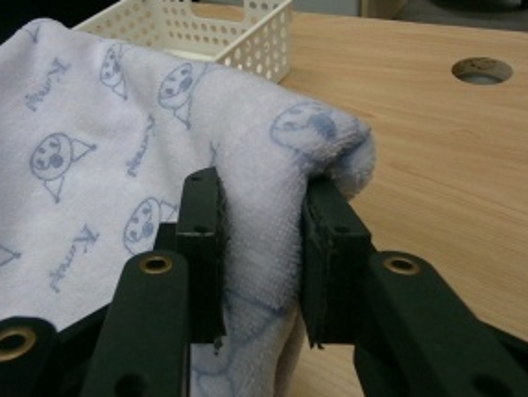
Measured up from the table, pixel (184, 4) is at 6.3 cm.
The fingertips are 14.7 cm off the table.
